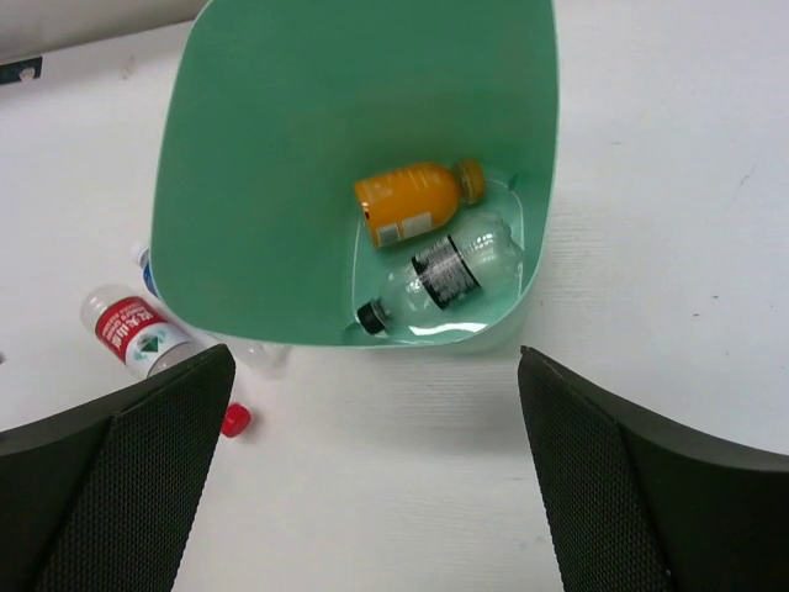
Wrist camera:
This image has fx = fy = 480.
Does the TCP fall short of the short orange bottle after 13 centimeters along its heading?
yes
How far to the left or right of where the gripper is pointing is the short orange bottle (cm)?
right by 2.0 centimeters
